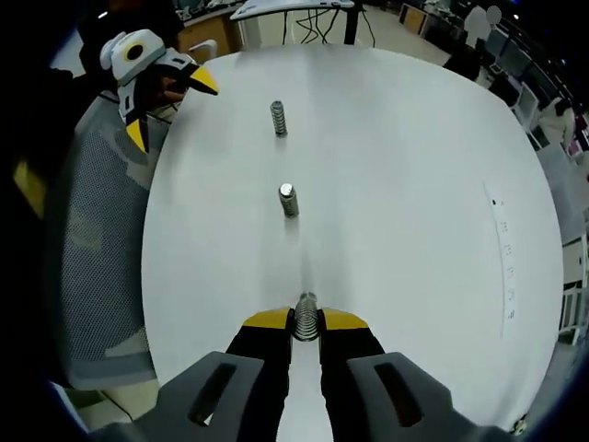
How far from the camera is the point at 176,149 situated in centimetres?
25.7

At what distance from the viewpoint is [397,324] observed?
0.601ft

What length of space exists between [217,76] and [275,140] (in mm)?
275

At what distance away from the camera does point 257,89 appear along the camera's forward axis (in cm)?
28.8

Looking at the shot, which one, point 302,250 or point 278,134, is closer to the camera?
point 302,250

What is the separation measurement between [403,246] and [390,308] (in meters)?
0.075

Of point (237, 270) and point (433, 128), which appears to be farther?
point (433, 128)

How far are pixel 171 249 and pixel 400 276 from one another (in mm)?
286

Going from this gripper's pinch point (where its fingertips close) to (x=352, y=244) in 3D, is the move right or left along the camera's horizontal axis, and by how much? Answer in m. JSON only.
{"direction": "right", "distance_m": 0.052}

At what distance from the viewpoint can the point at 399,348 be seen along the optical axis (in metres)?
0.174

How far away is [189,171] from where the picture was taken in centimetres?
24.3

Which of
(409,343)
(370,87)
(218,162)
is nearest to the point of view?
(409,343)

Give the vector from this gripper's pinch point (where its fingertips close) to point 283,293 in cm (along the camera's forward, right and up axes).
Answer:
(7.2, -2.4, -1.1)

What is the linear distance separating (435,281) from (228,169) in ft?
1.002

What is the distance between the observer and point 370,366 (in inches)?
2.00

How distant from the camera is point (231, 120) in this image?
26.7 centimetres

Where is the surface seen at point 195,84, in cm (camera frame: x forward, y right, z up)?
(16.6, -13.2, 17.3)

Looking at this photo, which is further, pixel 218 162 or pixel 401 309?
pixel 218 162

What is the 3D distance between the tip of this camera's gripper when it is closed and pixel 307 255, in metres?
0.088

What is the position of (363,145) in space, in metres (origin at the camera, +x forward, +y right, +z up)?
(0.247, 0.086, 0.112)

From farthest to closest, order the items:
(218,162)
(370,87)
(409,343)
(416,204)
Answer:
1. (370,87)
2. (218,162)
3. (416,204)
4. (409,343)

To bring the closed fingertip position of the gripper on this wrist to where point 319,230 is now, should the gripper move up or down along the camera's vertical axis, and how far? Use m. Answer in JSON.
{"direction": "up", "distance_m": 0.055}

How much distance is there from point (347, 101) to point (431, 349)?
39.1 cm

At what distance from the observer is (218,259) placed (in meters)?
0.208

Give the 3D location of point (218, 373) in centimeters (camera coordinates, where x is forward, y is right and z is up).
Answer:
(4.6, -2.8, -5.0)

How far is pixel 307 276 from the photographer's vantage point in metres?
0.202

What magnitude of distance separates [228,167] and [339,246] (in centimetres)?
17.5
